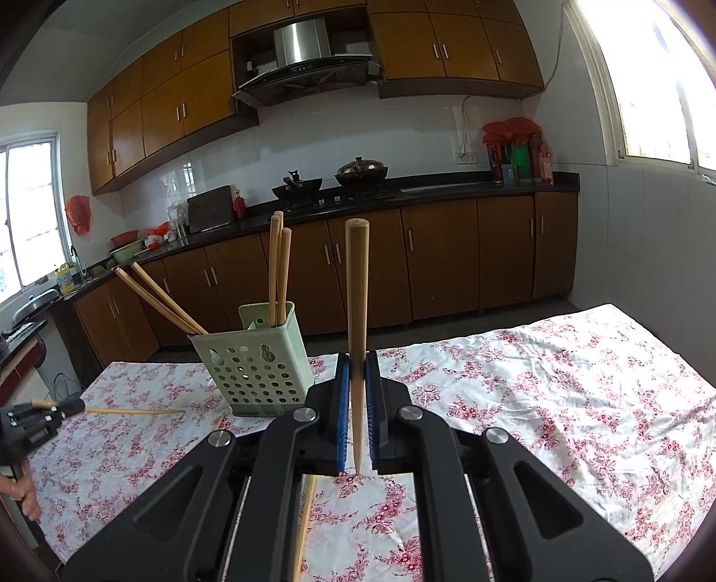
Of point (401,255) and the holder near (252,358), which one is farther from the camera?
point (401,255)
Is the loose chopstick near (304,524) at less than 10 centimeters from the camera? True or false?
False.
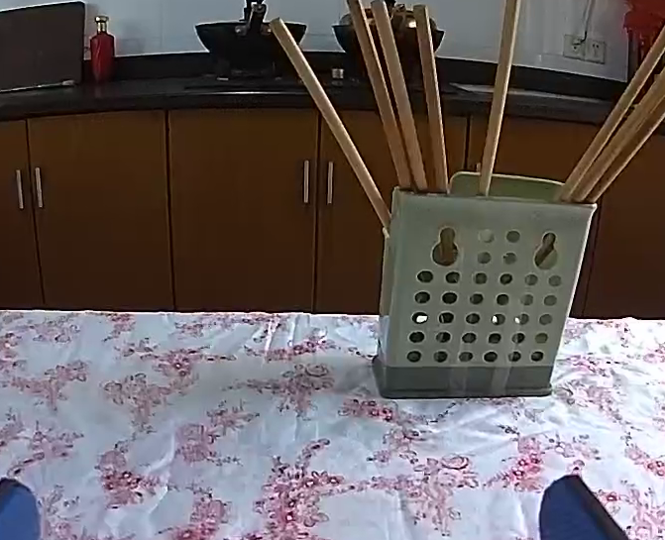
Of the pale green perforated utensil holder near (479,296) and the dark counter near (96,98), which one is farther from the camera?
dark counter
Is point (362,401) at less than 20 centimeters from the camera? True or false?
False.
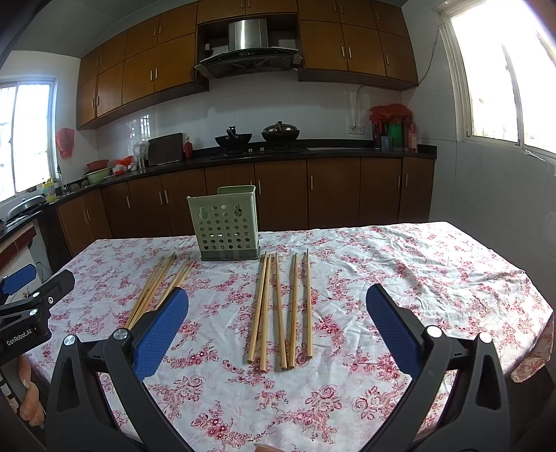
Of point (124,269) and point (207,298), which one is farther from the camera?
point (124,269)
Is point (216,159) at less than 82 centimeters from the camera? True or false?
False.
